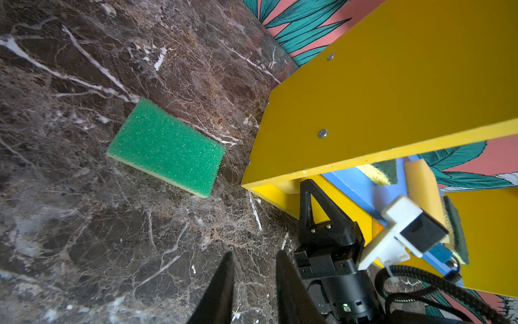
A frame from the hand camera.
If the photo is flipped horizontally, on which side of the green sponge @ column 159, row 145 would the yellow sponge @ column 421, row 182 appear: right or left? Return JSON. -> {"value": "left"}
Which half of the photo, right or left, would you crop off to get rid of the yellow sponge @ column 421, row 182? Return JSON. -> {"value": "right"}
